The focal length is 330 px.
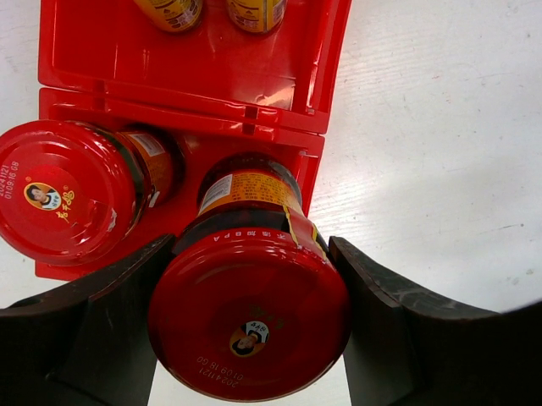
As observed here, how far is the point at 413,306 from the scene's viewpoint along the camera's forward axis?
7.0 centimetres

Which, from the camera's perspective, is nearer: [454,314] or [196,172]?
[454,314]

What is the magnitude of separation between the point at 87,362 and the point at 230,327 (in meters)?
0.040

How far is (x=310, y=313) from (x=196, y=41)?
231mm

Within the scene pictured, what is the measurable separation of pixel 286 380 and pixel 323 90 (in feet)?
0.611

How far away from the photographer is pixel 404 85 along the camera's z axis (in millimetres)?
269

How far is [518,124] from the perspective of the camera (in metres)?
0.278

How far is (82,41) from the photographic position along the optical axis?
208 millimetres

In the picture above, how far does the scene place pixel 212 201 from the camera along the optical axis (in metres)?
0.143

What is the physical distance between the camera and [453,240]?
0.983 ft

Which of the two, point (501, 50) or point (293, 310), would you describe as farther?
point (501, 50)

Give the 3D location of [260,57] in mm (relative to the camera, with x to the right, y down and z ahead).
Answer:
(-3, -116, 258)

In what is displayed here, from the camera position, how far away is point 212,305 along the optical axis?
0.100 meters

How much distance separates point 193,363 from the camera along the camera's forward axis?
0.107 m

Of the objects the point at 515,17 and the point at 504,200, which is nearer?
the point at 515,17

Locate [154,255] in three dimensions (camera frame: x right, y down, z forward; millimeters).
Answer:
(-39, 18, 119)

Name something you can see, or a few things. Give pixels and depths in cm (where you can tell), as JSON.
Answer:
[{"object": "matching jar", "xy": [63, 195], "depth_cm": 14.3}, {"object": "squat red-lidded dark glass jar", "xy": [250, 313]}]

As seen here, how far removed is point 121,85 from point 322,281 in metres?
0.163
